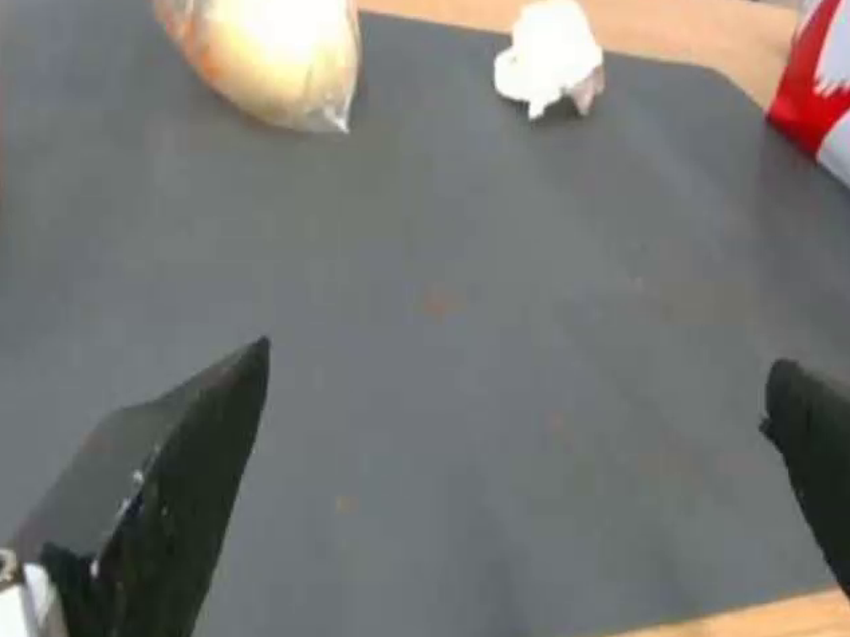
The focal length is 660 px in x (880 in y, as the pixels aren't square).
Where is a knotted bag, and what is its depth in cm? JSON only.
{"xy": [259, 11], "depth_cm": 28.8}
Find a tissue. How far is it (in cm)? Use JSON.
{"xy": [549, 58], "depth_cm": 38.3}
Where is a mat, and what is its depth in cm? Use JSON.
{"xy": [468, 338], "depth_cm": 25.1}
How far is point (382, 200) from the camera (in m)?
0.301
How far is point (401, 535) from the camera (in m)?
0.187
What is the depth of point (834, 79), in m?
0.429
